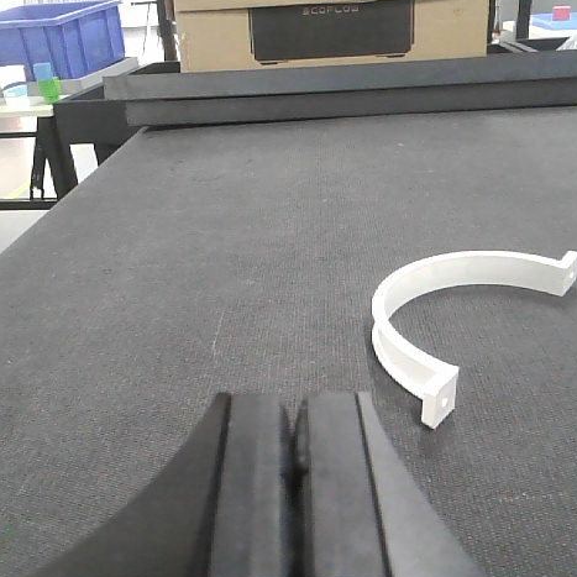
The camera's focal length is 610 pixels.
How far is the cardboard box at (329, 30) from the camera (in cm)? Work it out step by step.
Physical size: about 47.4 cm
Opposite edges: (178, 30), (486, 30)
Size in pixels = 486 - 178 = 308 px
Depth = focal length * physical size / size in pixels = 610 * 47.4 / 308 = 93.9 cm
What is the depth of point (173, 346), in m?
0.40
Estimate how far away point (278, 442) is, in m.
0.09
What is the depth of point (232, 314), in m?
0.43
